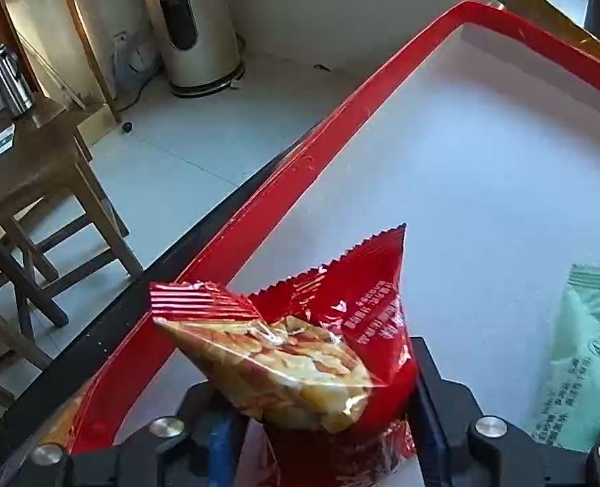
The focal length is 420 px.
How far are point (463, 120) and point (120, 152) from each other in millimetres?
1717

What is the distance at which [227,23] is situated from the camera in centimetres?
169.6

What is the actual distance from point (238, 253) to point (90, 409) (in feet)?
0.253

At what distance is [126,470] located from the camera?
65 mm

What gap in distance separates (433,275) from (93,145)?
1.929m

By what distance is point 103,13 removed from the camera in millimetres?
1589

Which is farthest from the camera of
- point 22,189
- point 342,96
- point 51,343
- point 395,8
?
point 342,96

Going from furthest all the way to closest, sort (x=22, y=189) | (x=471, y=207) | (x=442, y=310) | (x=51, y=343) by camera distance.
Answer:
(x=51, y=343) > (x=22, y=189) > (x=471, y=207) > (x=442, y=310)

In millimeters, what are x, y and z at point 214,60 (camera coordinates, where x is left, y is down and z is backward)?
(395, -819, -1744)

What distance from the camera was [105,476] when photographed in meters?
0.068

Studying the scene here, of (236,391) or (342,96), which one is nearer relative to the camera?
(236,391)

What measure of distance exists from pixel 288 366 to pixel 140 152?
5.690ft

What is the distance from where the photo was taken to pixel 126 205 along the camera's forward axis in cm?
144.0

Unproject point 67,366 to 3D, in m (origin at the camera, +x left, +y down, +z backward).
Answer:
(0.127, 0.066, -0.196)

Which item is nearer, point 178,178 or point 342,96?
point 178,178

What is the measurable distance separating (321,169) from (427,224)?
0.166ft

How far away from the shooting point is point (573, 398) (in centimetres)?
11.8

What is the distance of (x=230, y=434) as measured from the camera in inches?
3.29

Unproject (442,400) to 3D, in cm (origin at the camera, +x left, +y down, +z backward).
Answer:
(-3.2, 3.6, -8.6)

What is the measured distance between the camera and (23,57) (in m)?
1.308

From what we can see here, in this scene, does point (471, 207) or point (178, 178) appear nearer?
point (471, 207)

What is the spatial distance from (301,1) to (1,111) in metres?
1.363

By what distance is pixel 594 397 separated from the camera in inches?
4.51
